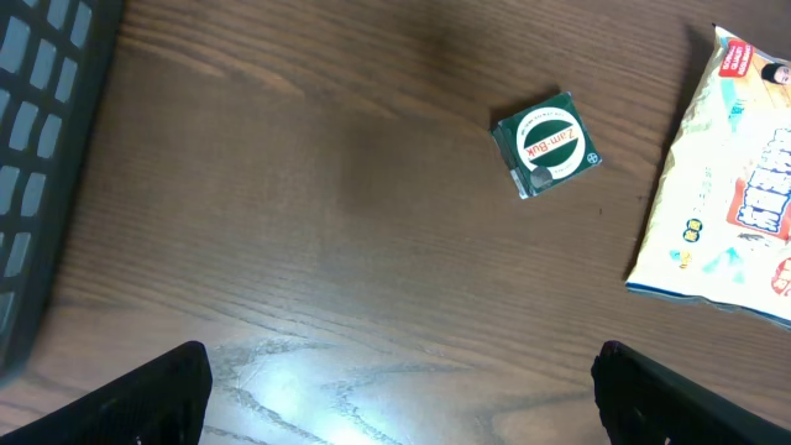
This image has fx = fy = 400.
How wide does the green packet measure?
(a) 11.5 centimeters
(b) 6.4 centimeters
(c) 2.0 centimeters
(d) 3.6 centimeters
b
